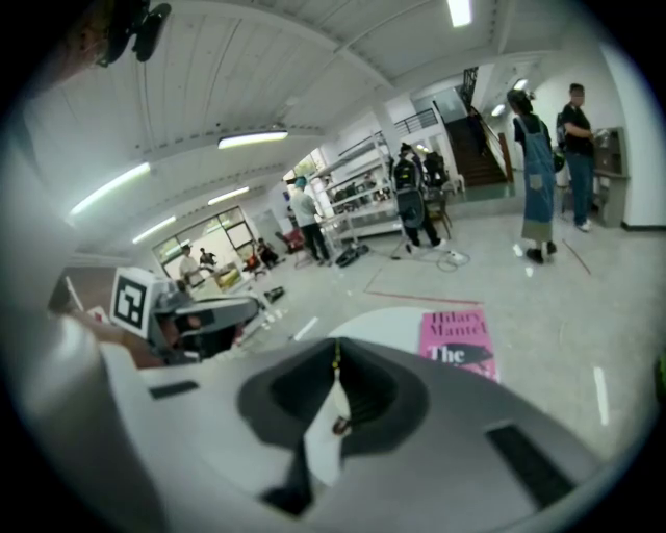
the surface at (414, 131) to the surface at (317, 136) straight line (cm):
539
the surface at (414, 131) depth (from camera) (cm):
544
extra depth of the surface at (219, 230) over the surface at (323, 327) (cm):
321
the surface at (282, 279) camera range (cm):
344
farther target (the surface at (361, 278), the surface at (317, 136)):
surface at (317, 136)
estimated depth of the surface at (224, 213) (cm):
467
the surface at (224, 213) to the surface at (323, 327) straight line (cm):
551
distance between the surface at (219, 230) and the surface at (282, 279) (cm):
367
